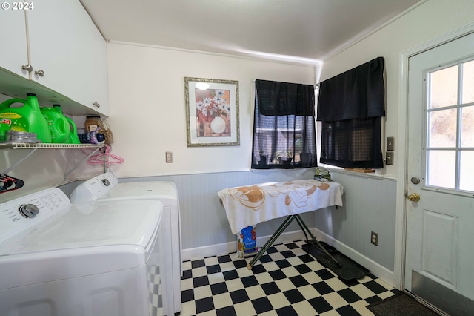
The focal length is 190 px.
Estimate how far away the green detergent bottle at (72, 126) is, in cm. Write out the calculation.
Endpoints: (59, 104), (72, 143)
True size ≈ 31.5 cm
Size in the image = √((72 − 59)² + (143 − 104)²) = 41 px
Distance = focal length × true size ÷ size in the image = 190 × 31.5 ÷ 41 = 146.0 cm
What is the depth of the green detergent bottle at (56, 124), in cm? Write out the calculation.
Endpoints: (51, 106), (64, 143)
True size ≈ 24.3 cm
Size in the image = √((64 − 51)² + (143 − 106)²) = 39 px
Distance = focal length × true size ÷ size in the image = 190 × 24.3 ÷ 39 = 118.4 cm
